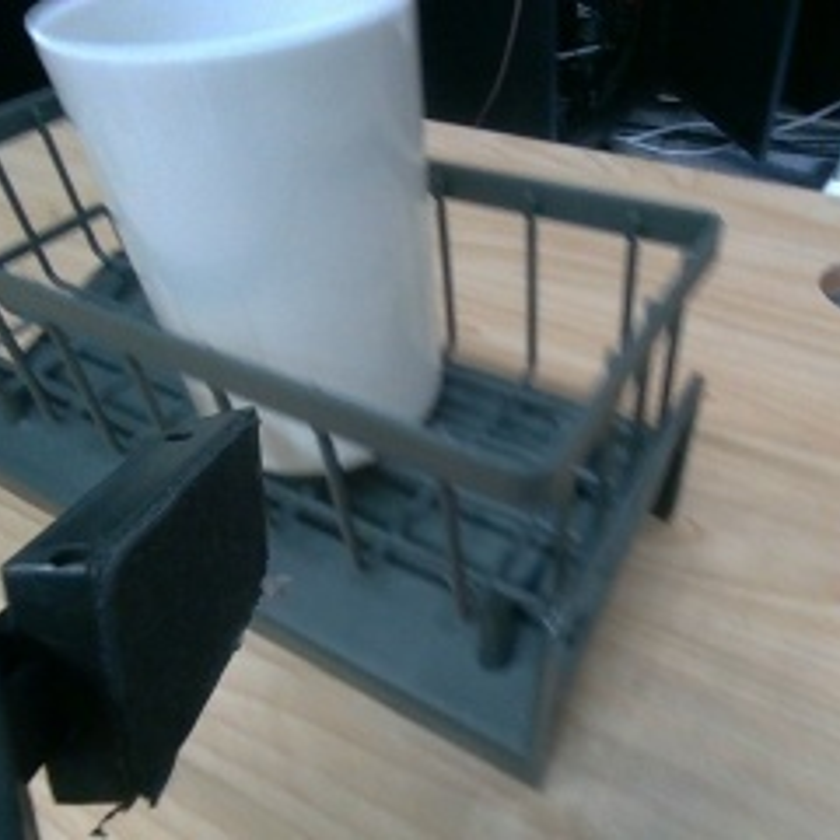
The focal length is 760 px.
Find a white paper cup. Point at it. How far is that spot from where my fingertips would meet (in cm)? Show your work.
Where the fingertips would meet: at (548, 463), depth ~ 11.2 cm
White paper cup: at (239, 99), depth ~ 12.5 cm
Forward = object depth - fingertip depth = 12.5 - 11.2 = 1.3 cm
Right of the fingertips ~ -5.0 cm
Down from the fingertips ~ -5.9 cm
Straight-line distance = sqrt(forward**2 + right**2 + down**2) = sqrt(1.3**2 + (-5.0)**2 + (-5.9)**2) = 7.8 cm
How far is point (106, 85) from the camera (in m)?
0.125
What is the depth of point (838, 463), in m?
0.252
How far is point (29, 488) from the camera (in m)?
0.243
